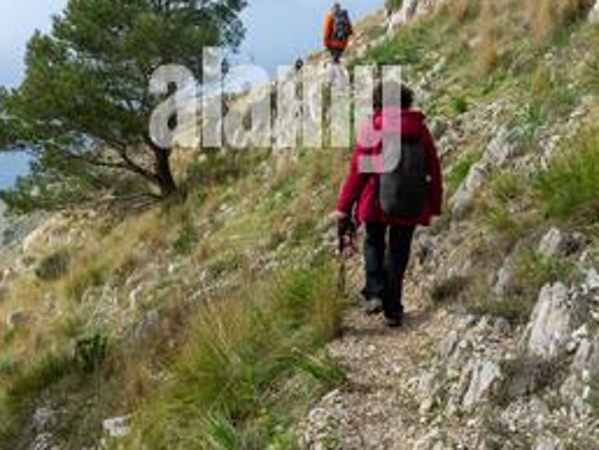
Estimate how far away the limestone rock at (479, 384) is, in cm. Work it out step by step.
Edges: (493, 361), (466, 409)
Real size ≈ 34.0 cm
Apparent size = √((493 - 466)² + (409 - 361)²) = 55 px
Focal length ≈ 690 px
Distance = focal length × real size / apparent size = 690 × 34.0 / 55 = 426.5 cm
